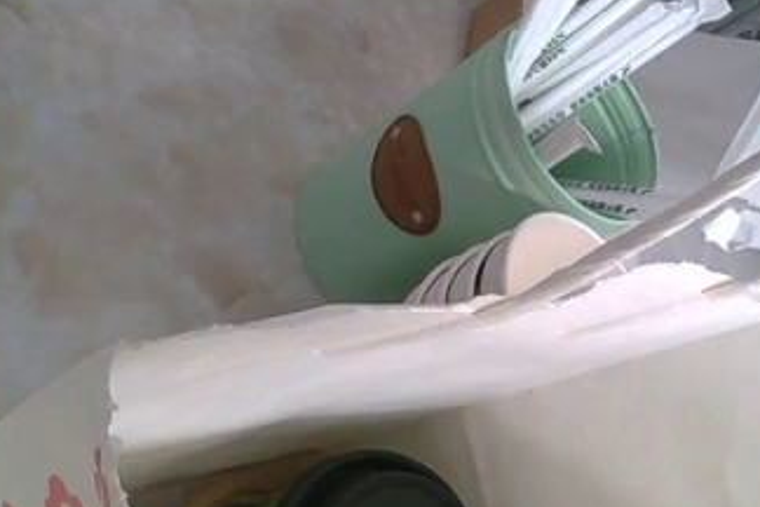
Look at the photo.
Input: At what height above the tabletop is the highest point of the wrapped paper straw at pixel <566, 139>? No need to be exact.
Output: 186 mm
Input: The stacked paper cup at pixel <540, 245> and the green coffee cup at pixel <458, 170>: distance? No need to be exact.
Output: 61 mm
